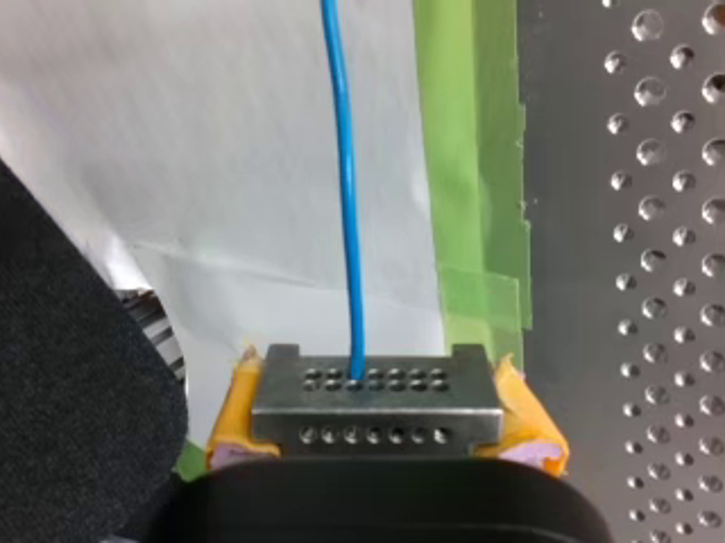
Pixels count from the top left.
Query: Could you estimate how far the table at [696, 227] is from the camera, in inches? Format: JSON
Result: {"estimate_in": 9.1}
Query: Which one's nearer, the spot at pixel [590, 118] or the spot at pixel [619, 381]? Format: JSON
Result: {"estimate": "spot at pixel [590, 118]"}
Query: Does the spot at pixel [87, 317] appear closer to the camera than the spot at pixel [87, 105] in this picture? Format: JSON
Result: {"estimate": false}
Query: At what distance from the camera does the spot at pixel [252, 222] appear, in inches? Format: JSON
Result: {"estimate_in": 15.1}
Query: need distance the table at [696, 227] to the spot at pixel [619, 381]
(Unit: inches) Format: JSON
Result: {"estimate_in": 3.0}
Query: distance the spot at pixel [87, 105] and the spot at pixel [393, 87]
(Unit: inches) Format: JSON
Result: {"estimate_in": 9.1}
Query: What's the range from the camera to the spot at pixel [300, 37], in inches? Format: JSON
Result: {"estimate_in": 11.5}
